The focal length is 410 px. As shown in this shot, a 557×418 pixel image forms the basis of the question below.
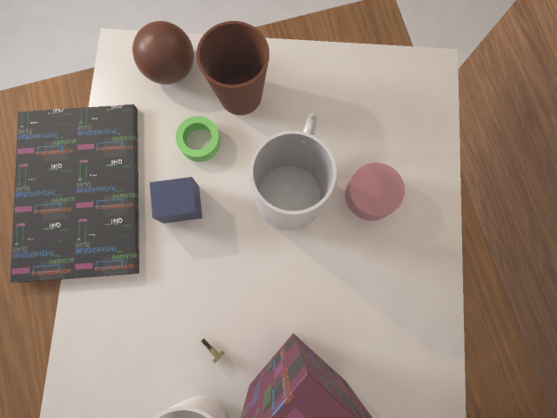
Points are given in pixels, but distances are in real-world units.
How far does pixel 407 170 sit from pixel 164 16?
117.0 cm

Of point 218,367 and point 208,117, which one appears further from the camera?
point 208,117

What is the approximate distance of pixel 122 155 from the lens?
457 mm

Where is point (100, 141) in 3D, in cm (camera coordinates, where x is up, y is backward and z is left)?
(7.6, -46.0, 20.1)

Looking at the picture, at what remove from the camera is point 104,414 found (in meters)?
0.42

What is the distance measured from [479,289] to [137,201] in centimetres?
39.0

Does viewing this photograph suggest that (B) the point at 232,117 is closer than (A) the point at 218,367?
No

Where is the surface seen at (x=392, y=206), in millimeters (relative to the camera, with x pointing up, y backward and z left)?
(2, -429, -121)

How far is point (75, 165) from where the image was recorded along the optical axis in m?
0.45

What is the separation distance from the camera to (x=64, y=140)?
1.509 feet

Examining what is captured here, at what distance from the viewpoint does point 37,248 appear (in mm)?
437

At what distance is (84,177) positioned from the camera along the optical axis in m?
0.45

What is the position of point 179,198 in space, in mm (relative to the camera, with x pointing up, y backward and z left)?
(11, -420, 102)

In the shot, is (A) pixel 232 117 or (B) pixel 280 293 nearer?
(B) pixel 280 293

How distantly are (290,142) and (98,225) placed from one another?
9.00 inches

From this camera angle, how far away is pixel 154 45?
42.4cm

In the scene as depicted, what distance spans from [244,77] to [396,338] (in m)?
0.34

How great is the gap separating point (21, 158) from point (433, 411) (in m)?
0.52

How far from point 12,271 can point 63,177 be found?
0.11 metres

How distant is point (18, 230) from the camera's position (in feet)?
1.45

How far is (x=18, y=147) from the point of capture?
458 mm
